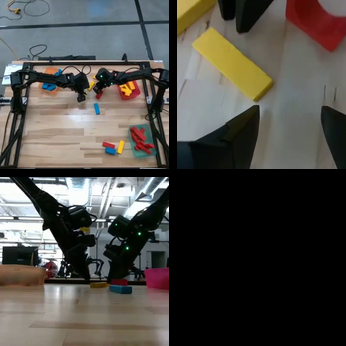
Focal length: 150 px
the red block at (323, 21) distance from fingertips = 0.094 m
